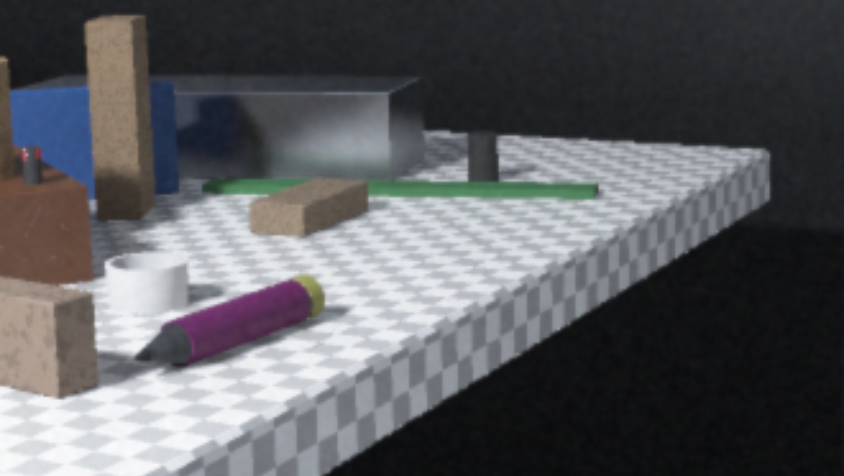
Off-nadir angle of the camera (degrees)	77
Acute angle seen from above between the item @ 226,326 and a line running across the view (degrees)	57
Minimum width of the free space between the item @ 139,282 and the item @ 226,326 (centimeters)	4
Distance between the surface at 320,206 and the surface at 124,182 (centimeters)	10
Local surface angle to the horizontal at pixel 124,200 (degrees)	90
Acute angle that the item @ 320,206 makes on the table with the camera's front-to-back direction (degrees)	26
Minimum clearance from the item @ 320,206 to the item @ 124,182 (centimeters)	6
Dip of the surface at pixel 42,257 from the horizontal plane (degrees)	90
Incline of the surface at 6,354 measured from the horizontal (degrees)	90
